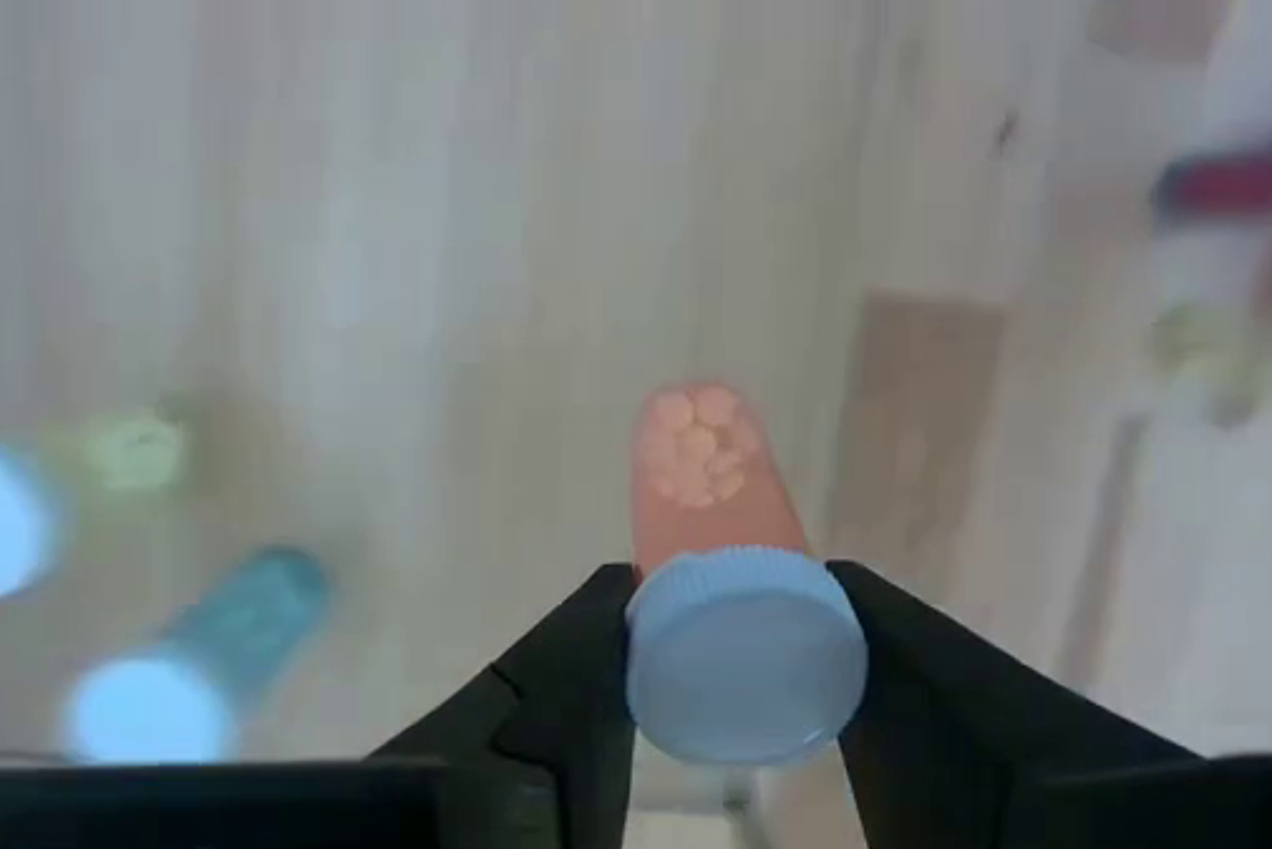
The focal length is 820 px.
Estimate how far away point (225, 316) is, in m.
0.19
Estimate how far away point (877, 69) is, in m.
0.22
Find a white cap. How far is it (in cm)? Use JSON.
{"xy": [746, 671], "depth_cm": 8.5}
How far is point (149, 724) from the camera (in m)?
0.14
